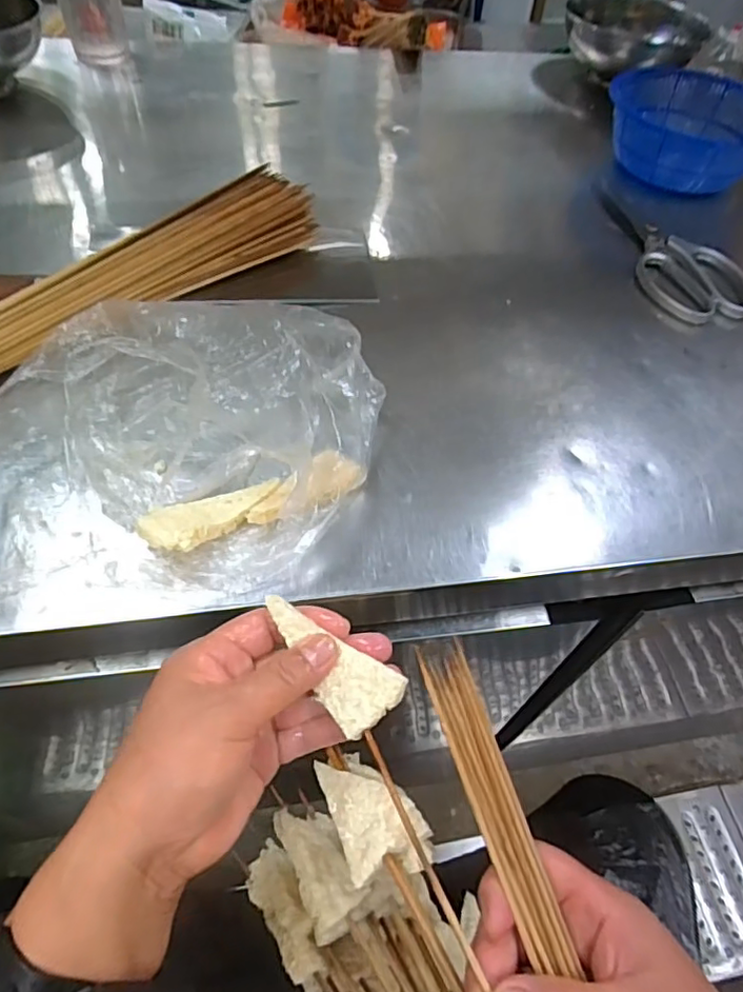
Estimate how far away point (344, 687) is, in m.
0.275
